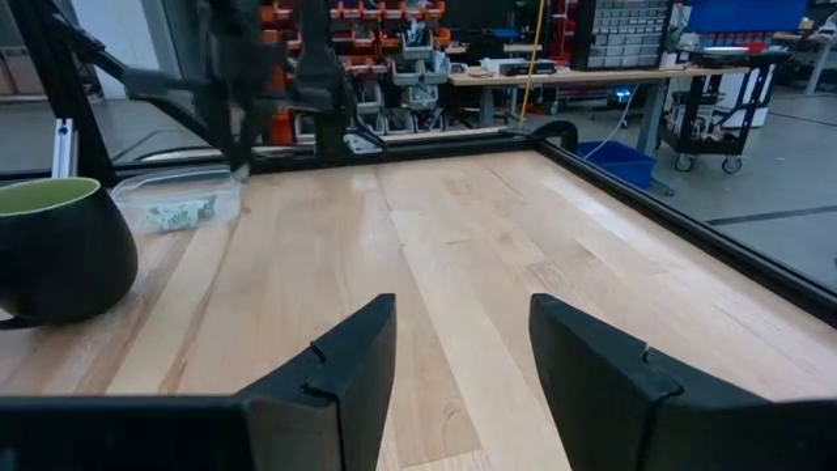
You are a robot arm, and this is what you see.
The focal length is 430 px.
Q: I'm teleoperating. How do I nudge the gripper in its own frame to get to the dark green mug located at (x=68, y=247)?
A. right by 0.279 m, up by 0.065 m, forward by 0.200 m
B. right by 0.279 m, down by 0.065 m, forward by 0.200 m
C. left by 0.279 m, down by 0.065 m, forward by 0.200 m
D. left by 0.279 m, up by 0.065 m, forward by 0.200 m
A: C.
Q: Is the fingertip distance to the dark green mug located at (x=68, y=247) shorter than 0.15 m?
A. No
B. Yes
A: A.
